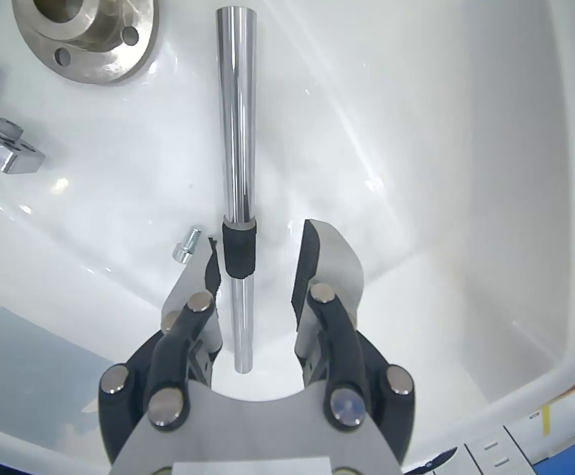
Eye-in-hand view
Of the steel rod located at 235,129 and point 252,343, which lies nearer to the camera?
That would be the steel rod located at 235,129.
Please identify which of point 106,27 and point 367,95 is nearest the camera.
It looks like point 106,27 is nearer.
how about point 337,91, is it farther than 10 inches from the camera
no
